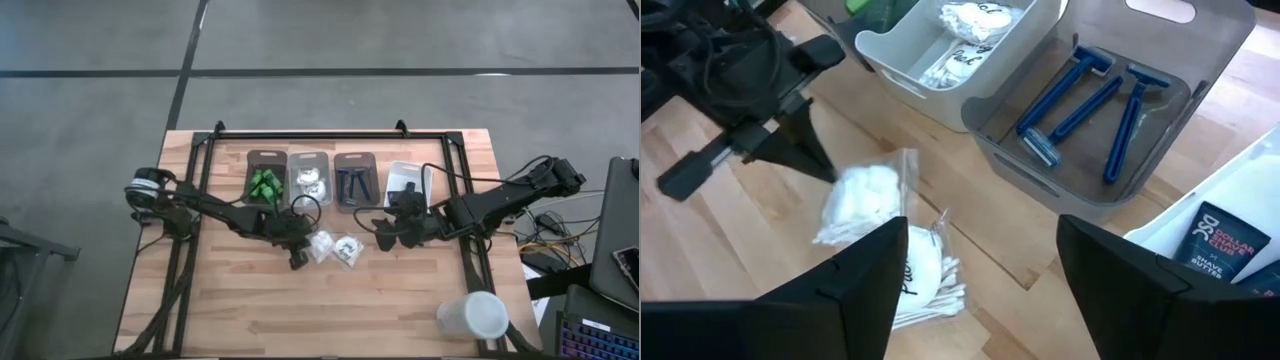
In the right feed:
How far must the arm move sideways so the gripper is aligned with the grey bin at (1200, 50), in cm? 19.4 cm right.
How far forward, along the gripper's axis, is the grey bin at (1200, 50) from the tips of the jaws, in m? About 0.199 m.
